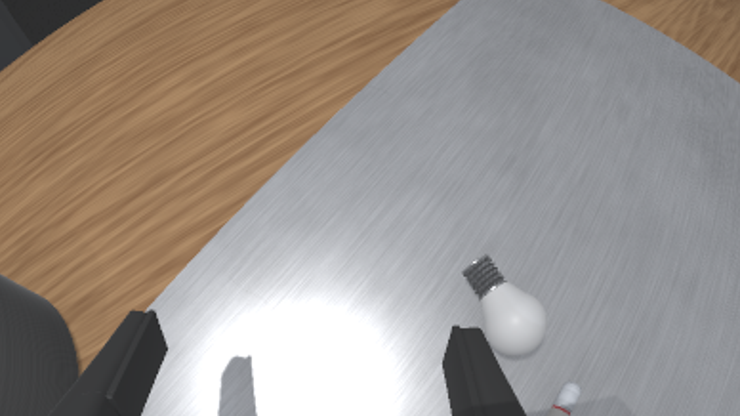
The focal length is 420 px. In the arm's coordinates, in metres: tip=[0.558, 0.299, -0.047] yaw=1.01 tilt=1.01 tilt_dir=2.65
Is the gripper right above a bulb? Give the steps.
Bulb: at (506, 310)
Where the gripper would land if lowered vertically: (325, 364)
Offset right in the picture: about 0.060 m
Offset up in the picture: about 0.013 m
Picture right, in the arm's axes = (cos(yaw), sin(yaw)) = (cos(1.01), sin(1.01)) = (0.532, 0.847)
Picture up, in the arm's axes = (-sin(yaw), cos(yaw)) = (-0.847, 0.532)
Move = offset right * picture right + offset up * picture up = 0.060 * (0.532, 0.847) + 0.013 * (-0.847, 0.532) = (0.021, 0.058) m
Goal = tip + move = (0.558, 0.299) + (0.021, 0.058) = (0.579, 0.357) m
Length of the move = sqrt(0.021^2 + 0.058^2) = 0.062 m
Lined up (within 0.02 m)? 0.062 >= 0.02, so no
